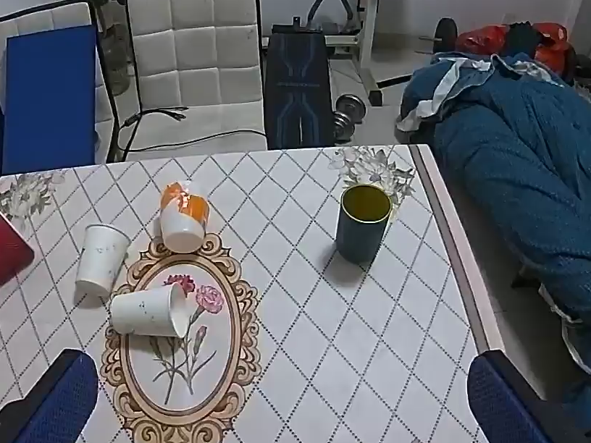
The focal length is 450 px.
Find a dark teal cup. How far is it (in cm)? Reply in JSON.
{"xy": [363, 215], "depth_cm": 62.1}
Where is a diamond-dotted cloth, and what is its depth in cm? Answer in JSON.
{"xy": [363, 355], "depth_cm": 56.0}
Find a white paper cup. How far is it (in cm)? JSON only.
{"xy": [162, 310], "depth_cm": 52.6}
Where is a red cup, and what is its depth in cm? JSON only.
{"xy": [1, 251], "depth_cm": 58.5}
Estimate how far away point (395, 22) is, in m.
2.36
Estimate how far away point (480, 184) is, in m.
1.40
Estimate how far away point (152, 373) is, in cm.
53.8
